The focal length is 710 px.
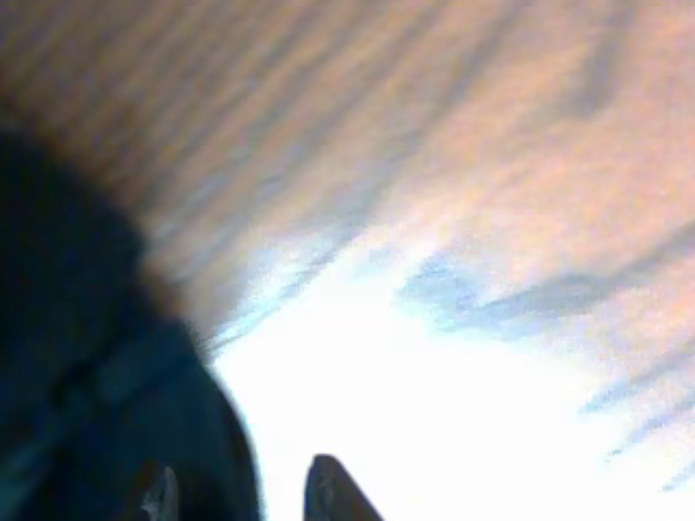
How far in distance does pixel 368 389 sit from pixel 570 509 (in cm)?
5.9

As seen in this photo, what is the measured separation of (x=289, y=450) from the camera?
0.155 m

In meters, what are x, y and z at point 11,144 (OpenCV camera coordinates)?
(-0.065, -0.022, 0.128)

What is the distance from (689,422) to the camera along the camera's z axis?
0.175 meters

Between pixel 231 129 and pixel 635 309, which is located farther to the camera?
pixel 635 309

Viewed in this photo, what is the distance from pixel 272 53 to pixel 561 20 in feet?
0.191

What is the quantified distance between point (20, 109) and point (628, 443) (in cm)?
15.2

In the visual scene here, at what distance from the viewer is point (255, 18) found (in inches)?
5.28

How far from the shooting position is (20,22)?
12.4 centimetres

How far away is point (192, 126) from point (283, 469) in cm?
7.7

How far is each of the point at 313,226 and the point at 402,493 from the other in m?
0.065

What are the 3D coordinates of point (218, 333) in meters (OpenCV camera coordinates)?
(-0.027, 0.015, 0.146)

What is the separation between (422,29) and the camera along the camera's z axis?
14.2 cm

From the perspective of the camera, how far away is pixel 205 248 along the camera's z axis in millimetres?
142

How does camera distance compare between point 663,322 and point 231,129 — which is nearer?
point 231,129

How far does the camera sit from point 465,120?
148 mm

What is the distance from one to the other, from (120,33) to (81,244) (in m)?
0.042

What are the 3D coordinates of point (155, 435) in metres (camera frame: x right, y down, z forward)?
(-0.039, 0.035, 0.139)

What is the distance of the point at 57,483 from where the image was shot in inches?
5.32

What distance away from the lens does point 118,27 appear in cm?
12.9

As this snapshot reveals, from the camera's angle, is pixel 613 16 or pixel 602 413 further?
pixel 602 413
